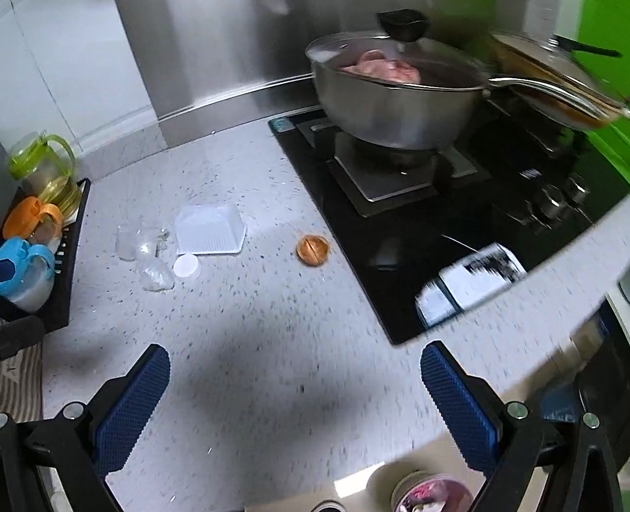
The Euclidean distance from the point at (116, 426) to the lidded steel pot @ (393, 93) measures 307 millimeters.
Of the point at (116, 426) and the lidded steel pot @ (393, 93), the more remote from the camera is the lidded steel pot @ (393, 93).
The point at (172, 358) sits 272 millimeters from the camera.
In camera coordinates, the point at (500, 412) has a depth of 67 millimeters.
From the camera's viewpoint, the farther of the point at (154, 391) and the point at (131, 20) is the point at (131, 20).
